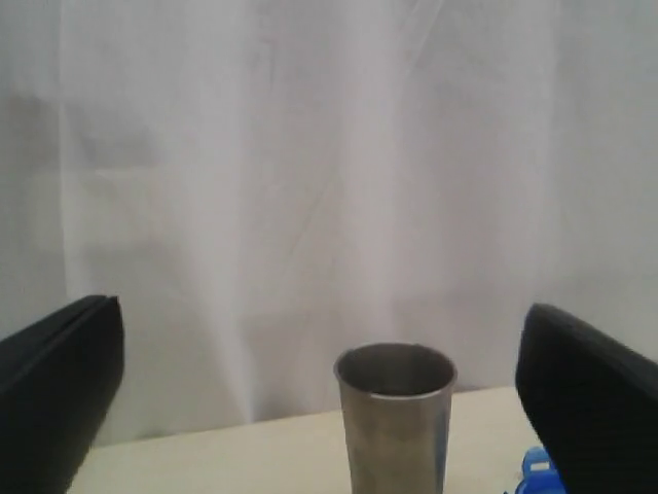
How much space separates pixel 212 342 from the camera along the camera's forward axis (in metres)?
0.54

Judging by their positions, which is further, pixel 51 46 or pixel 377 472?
pixel 51 46

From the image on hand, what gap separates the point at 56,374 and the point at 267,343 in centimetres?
47.0

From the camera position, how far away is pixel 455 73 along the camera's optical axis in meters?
0.56

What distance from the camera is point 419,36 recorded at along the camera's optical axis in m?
0.54

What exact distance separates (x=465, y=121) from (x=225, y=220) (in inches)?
11.14

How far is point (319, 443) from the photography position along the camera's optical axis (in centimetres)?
52.8

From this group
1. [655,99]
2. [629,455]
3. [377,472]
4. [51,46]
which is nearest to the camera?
[629,455]

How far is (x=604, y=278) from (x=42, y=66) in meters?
0.65

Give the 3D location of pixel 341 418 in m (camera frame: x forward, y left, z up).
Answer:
(0.569, -0.017, -0.217)

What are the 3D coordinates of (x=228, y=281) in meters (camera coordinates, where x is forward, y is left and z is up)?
(0.530, 0.103, -0.060)

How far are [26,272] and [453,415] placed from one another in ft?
1.52

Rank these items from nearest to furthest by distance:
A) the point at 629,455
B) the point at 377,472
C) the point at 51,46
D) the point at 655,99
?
the point at 629,455 < the point at 377,472 < the point at 51,46 < the point at 655,99

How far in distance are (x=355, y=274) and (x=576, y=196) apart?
276mm

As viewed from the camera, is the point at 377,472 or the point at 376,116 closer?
the point at 377,472

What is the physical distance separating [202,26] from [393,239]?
291 mm

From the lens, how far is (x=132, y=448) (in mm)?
538

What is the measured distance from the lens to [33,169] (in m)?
0.47

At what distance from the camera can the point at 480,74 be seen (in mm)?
560

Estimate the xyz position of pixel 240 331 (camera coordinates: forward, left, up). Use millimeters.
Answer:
(544, 93, -116)

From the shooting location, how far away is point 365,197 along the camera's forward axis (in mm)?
545

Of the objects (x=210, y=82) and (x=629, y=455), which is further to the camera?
(x=210, y=82)

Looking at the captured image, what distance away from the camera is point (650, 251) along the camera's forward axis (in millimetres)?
619
